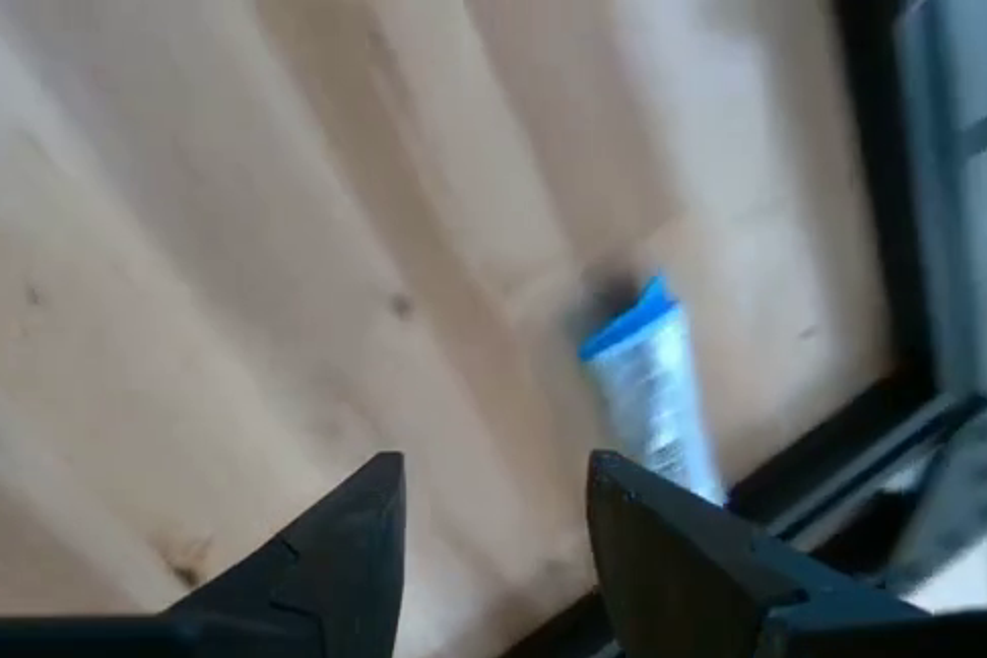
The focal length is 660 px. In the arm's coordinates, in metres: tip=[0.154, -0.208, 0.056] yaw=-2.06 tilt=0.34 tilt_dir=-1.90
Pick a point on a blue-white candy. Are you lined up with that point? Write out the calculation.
Blue-white candy: at (654, 397)
Spot straight below the gripper: (396, 359)
Error right in the picture ≈ 0.076 m
Error up in the picture ≈ -0.016 m
Picture right, in the arm's axes = (cos(yaw), sin(yaw)) = (cos(-2.06), sin(-2.06)) = (-0.470, -0.883)
Picture up, in the arm's axes = (-sin(yaw), cos(yaw)) = (0.883, -0.470)
Move = error right × picture right + error up × picture up = 0.076 × (-0.470, -0.883) + (-0.016) × (0.883, -0.470) = (-0.050, -0.060) m
Goal = tip + move = (0.154, -0.208) + (-0.050, -0.060) = (0.104, -0.268) m
Length of the move = √((-0.050)² + (-0.060)²) = 0.078 m
Lined up (within 0.02 m)? 0.078 ≥ 0.02, so no
